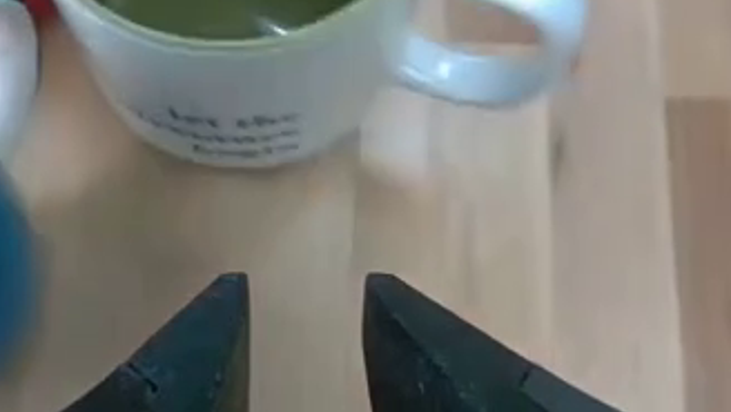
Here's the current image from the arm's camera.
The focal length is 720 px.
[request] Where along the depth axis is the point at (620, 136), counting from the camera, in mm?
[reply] 288 mm.
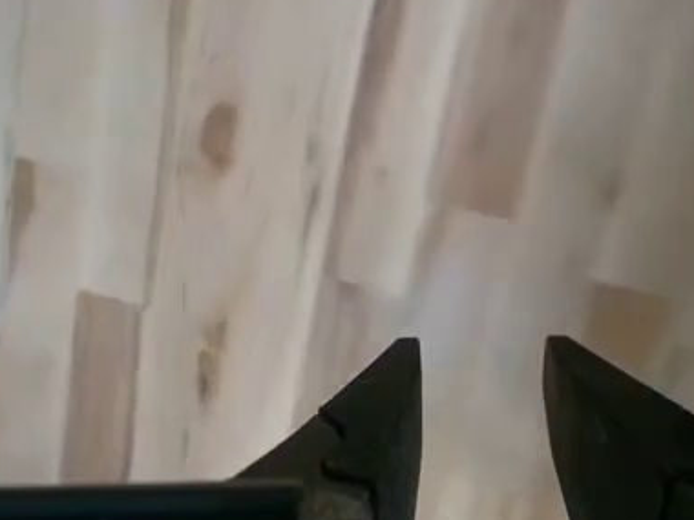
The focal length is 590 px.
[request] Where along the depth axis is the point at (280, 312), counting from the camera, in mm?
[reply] 316 mm.
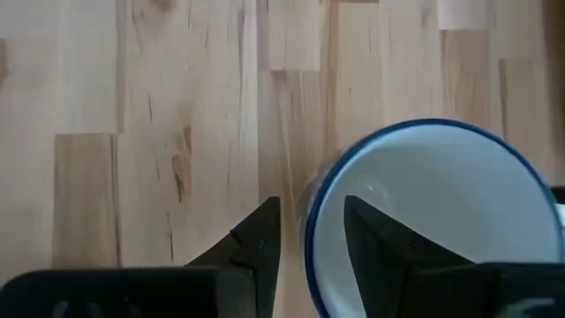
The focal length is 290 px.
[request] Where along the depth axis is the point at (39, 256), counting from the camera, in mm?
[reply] 179 mm.
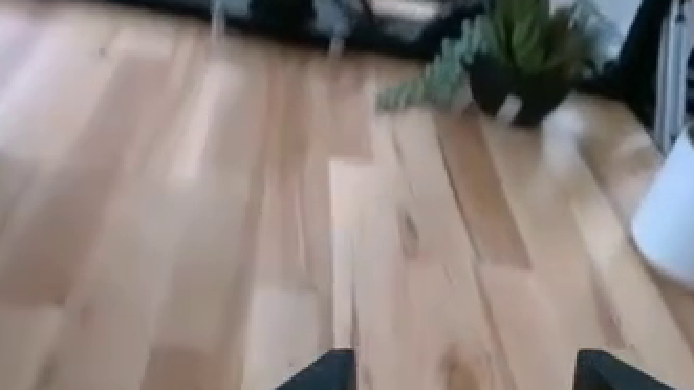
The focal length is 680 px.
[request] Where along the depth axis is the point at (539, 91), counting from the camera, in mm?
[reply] 573 mm.
